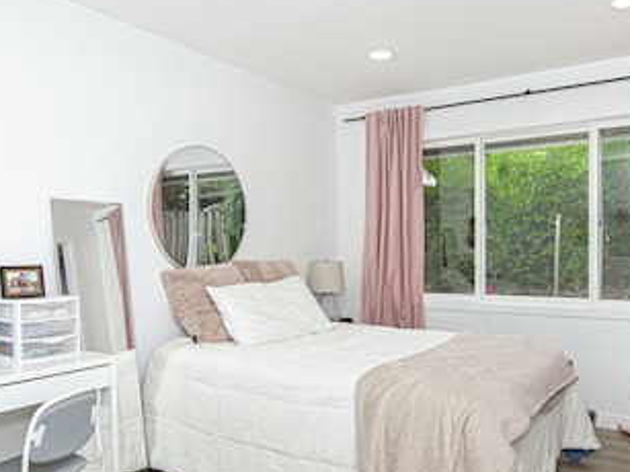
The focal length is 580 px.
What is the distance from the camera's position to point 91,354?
9.14 feet

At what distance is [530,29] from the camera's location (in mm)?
3266

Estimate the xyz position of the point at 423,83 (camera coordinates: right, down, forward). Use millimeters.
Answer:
(845, -1178, 4379)

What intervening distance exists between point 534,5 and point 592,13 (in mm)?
364

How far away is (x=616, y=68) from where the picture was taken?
12.3ft

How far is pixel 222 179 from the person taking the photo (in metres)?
3.92

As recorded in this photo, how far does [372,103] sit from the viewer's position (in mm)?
4863

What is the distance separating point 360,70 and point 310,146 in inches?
34.1

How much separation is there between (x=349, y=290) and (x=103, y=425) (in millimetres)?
2450

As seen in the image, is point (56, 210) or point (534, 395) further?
point (56, 210)

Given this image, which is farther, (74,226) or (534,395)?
(74,226)

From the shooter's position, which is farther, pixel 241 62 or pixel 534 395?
pixel 241 62

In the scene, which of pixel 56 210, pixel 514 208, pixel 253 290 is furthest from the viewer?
pixel 514 208

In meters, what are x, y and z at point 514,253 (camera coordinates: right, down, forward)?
(1.52, 0.13, 4.28)

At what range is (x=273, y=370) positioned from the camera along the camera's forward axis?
2.75 meters

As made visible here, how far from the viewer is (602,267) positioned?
154 inches

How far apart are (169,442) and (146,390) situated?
0.31 meters

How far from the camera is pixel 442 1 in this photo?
9.50 ft

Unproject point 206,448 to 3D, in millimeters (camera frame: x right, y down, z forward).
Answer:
(-538, 1066, 2949)

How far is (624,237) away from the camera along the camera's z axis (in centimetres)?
381

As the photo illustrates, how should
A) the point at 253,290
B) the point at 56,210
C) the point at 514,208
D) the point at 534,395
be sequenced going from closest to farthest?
the point at 534,395 < the point at 56,210 < the point at 253,290 < the point at 514,208

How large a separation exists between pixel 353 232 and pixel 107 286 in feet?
7.65

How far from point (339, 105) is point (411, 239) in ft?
4.58
